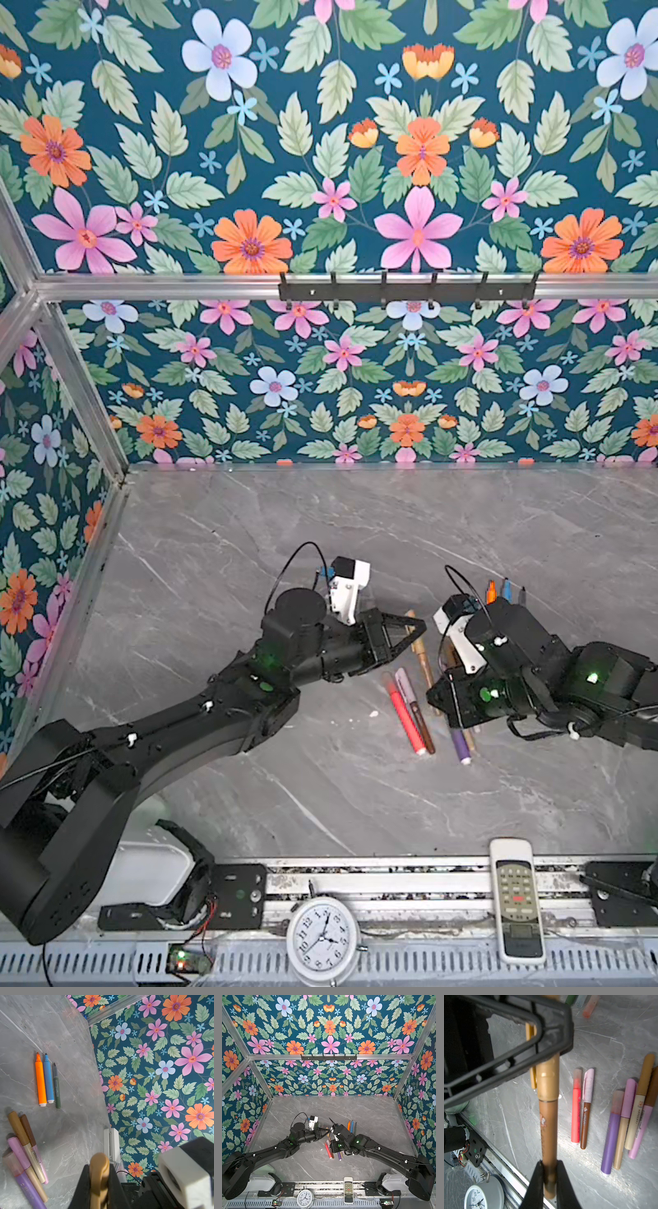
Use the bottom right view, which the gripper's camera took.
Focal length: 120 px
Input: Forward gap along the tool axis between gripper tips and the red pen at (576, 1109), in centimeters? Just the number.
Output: 12.9
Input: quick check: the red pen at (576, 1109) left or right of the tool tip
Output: right
